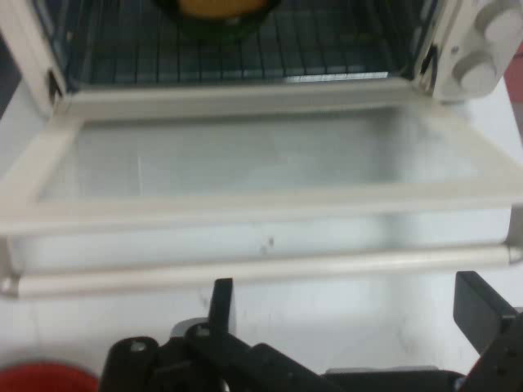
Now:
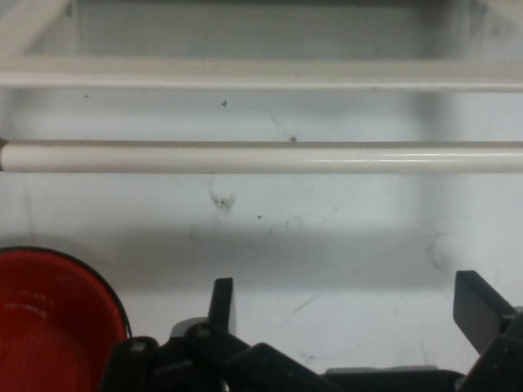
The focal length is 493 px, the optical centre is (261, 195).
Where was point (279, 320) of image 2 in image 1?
out of view
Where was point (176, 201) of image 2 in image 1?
[168, 306]
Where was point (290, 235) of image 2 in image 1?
[273, 330]
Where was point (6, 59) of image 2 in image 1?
[22, 205]
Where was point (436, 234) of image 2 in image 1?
[404, 319]
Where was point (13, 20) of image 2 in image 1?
[23, 164]
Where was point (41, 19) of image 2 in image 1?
[47, 161]
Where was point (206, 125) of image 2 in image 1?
[192, 233]
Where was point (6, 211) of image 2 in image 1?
[14, 327]
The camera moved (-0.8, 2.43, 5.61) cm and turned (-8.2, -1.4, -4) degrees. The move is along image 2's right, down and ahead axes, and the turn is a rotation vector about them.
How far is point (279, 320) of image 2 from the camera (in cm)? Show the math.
In image 1: out of view, so can't triangulate
Depth by eye ≈ 36.4 cm
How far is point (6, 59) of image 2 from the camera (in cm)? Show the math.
In image 1: (22, 205)
Lens distortion: small
Corrected for the turn = (22, 205) rotated by (8.2, 1.4, 4) degrees = (37, 118)
Parallax in y = 118 − 59 = 59 px
Pixels from centre = 118 − 195 = -77 px
Depth = (focal length × move down − pixels from centre × move ahead) ÷ parallax = (493 × 2.43 − (-77) × 5.61) ÷ 59 = (1197.99 − (-431.97)) ÷ 59 = 1629.96 ÷ 59 = 27.6 cm
